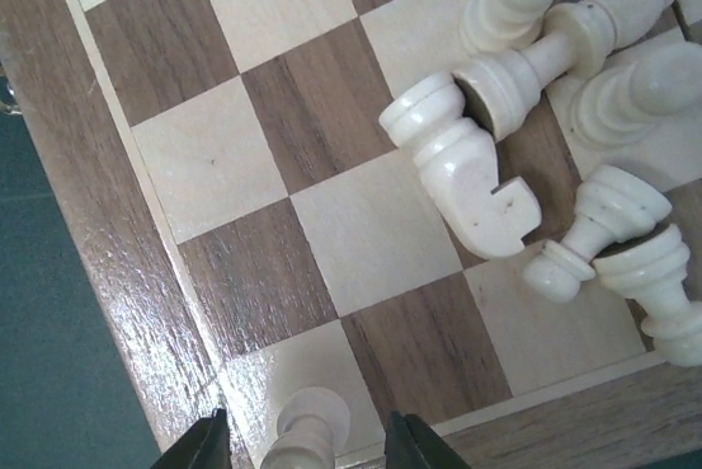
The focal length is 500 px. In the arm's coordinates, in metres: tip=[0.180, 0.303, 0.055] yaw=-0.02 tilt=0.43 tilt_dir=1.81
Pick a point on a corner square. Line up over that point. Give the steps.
Corner square: at (257, 394)
Where the gripper would land: (307, 442)
Gap right in the picture ≈ -0.015 m
Gap up in the picture ≈ 0.003 m
Picture right, in the arm's axes = (cos(yaw), sin(yaw)) = (cos(-0.02), sin(-0.02)) = (1.000, -0.020)
Picture up, in the arm's axes = (-sin(yaw), cos(yaw)) = (0.020, 1.000)
Move = gap right * picture right + gap up * picture up = -0.015 * (1.000, -0.020) + 0.003 * (0.020, 1.000) = (-0.015, 0.003) m
Goal = tip + move = (0.180, 0.303) + (-0.015, 0.003) = (0.165, 0.306) m
Length of the move = sqrt((-0.015)^2 + 0.003^2) = 0.015 m
Already lined up (within 0.02 m)? 0.015 < 0.02, so yes
